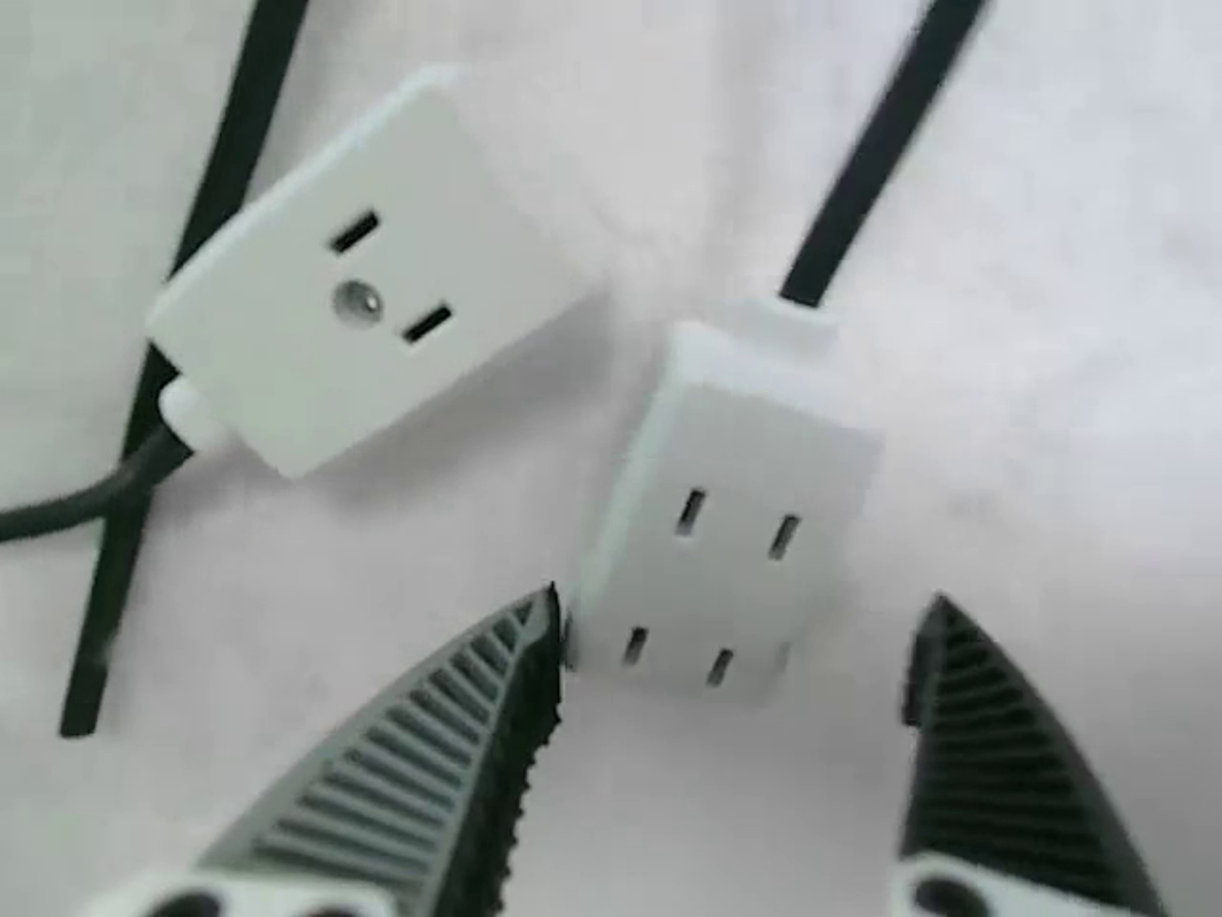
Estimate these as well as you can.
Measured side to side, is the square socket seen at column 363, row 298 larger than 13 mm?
yes
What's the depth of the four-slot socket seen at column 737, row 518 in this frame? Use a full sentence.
Looking through the camera, the four-slot socket seen at column 737, row 518 is about 106 mm away.
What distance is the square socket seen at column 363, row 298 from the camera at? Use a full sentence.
From where the picture was taken, the square socket seen at column 363, row 298 is about 96 mm away.
